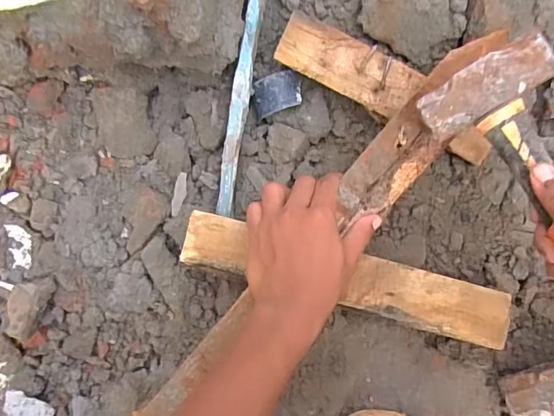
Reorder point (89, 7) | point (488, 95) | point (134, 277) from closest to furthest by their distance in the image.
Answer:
point (488, 95)
point (89, 7)
point (134, 277)

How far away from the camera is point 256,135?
0.56m

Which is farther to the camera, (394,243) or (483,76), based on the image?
(394,243)

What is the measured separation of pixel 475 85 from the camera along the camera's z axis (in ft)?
1.18

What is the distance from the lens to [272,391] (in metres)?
0.34

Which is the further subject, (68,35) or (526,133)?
(68,35)

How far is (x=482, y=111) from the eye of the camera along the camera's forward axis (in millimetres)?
361

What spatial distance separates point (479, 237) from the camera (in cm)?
52.7

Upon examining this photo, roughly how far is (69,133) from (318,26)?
0.30m

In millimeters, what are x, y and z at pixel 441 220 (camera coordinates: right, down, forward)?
(184, 14, 540)

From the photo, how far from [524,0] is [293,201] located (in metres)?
0.31

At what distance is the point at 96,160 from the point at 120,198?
0.05 meters

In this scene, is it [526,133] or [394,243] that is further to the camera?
[394,243]

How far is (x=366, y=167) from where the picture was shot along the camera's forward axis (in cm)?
45.2

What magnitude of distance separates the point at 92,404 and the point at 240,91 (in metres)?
0.37

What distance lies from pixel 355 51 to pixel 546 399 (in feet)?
1.28

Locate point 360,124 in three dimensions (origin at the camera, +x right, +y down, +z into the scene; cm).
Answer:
(9.6, -9.6, 56.0)

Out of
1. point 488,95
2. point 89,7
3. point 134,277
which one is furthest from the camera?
point 134,277

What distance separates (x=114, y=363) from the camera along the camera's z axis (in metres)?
0.55

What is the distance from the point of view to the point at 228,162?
0.52 meters

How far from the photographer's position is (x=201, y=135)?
21.50 inches

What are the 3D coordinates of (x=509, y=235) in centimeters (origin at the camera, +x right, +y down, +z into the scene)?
(25.0, 3.0, 51.6)

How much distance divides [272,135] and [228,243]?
14.3 cm
